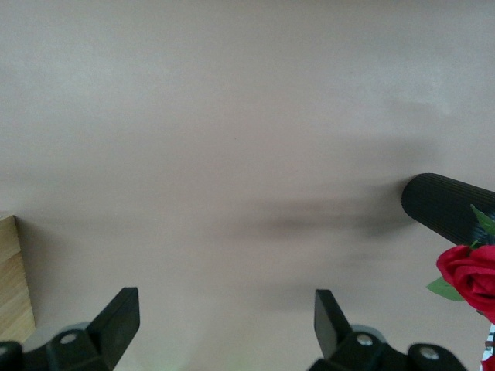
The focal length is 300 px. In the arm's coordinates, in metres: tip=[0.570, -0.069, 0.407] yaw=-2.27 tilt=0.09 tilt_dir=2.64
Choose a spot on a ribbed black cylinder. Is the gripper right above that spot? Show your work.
Ribbed black cylinder: pixel (446, 207)
Going straight down, the gripper lands at: (237, 173)
Offset right in the image ≈ 0.316 m
Offset up in the image ≈ -0.034 m
Image right, in the arm's axes = (cos(yaw), sin(yaw)) = (cos(-2.27), sin(-2.27)) = (-0.644, -0.765)
Image up, in the arm's axes = (-sin(yaw), cos(yaw)) = (0.765, -0.644)
Move = offset right × image right + offset up × image up = 0.316 × (-0.644, -0.765) + (-0.034) × (0.765, -0.644) = (-0.230, -0.220) m
New position = tip + move = (0.570, -0.069) + (-0.230, -0.220) = (0.340, -0.289) m
Length of the move = √((-0.230)² + (-0.220)²) = 0.318 m
Lined up (within 0.02 m)? 0.318 ≥ 0.02, so no
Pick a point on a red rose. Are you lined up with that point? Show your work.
Red rose: pixel (471, 272)
Going straight down, the gripper lands at: (237, 173)
Offset right in the image ≈ 0.189 m
Offset up in the image ≈ -0.025 m
Image right, in the arm's axes = (cos(yaw), sin(yaw)) = (cos(-2.27), sin(-2.27)) = (-0.644, -0.765)
Image up, in the arm's axes = (-sin(yaw), cos(yaw)) = (0.765, -0.644)
Move = offset right × image right + offset up × image up = 0.189 × (-0.644, -0.765) + (-0.025) × (0.765, -0.644) = (-0.141, -0.128) m
New position = tip + move = (0.570, -0.069) + (-0.141, -0.128) = (0.429, -0.197) m
Length of the move = √((-0.141)² + (-0.128)²) = 0.190 m
Lined up (within 0.02 m)? 0.190 ≥ 0.02, so no
